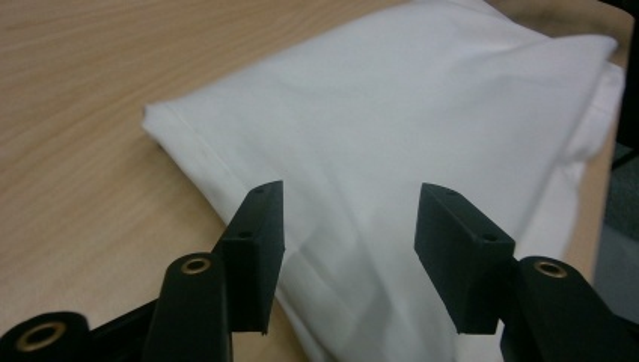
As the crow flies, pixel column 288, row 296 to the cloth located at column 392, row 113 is 0.13 metres.
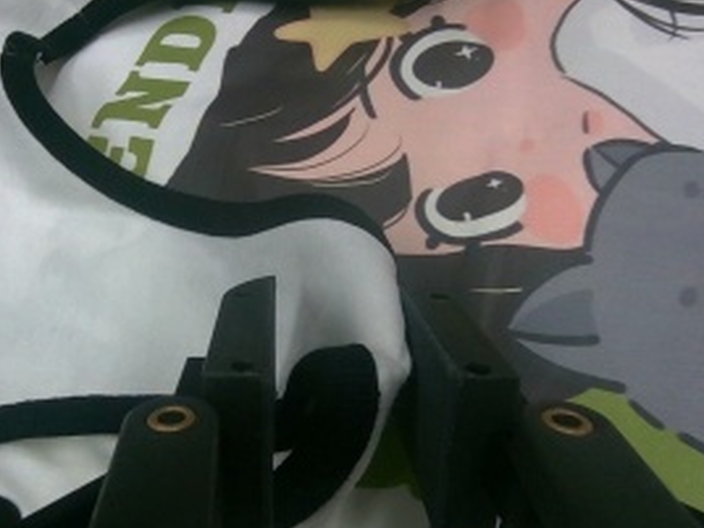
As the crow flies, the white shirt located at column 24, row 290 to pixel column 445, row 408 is 0.11 metres.
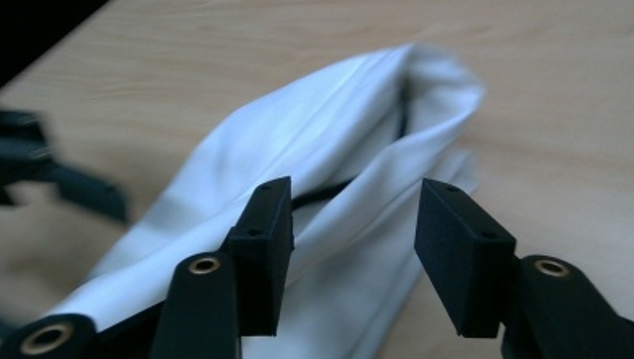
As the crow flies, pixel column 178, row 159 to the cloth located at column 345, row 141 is 0.16 metres.
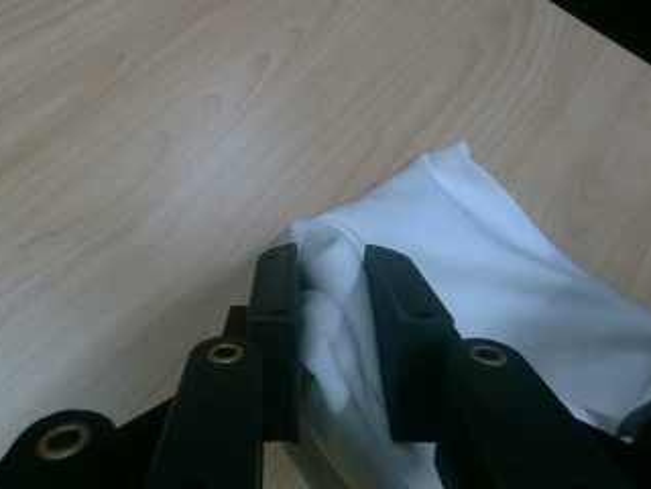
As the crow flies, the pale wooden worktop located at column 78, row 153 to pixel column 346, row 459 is 0.22 metres.
